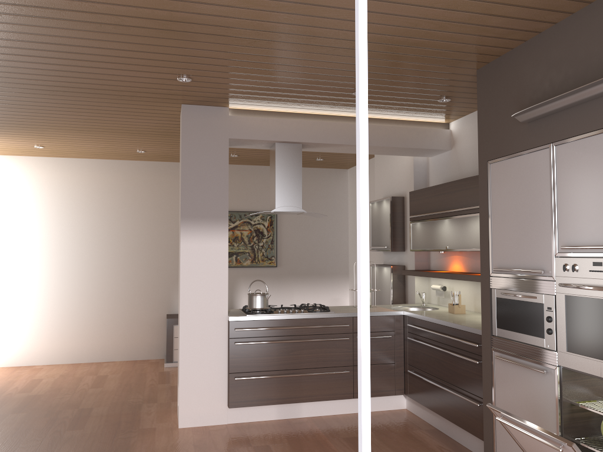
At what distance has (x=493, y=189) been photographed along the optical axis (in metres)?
3.43

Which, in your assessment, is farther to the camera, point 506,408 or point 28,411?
point 28,411

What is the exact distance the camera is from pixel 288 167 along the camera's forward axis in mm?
4715

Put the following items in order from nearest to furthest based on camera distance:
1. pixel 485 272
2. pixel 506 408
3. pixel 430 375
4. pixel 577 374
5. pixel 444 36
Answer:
1. pixel 577 374
2. pixel 444 36
3. pixel 506 408
4. pixel 485 272
5. pixel 430 375

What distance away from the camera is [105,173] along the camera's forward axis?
7.03m

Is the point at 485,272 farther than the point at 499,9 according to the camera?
Yes

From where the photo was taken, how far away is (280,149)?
4704 millimetres

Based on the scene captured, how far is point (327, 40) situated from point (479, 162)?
1341 millimetres

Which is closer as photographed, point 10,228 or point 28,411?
point 28,411

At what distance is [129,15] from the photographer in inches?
109

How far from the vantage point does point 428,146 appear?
5000 millimetres

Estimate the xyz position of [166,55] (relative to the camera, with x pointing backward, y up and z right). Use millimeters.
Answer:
(-3335, 1089, -863)

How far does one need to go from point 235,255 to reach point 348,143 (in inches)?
125

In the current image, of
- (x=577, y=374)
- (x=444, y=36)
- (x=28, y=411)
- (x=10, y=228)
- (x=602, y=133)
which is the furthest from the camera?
(x=10, y=228)

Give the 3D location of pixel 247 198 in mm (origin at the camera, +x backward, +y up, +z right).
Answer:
(-7500, 402, -782)

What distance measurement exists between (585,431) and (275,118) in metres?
3.28

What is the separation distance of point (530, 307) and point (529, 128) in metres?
1.06

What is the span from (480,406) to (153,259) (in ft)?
16.0

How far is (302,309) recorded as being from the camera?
458cm

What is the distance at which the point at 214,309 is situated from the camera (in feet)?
14.5

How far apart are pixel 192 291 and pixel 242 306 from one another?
3091 millimetres

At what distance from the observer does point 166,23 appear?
9.40 feet

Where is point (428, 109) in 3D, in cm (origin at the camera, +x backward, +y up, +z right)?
(-460, 103, 112)
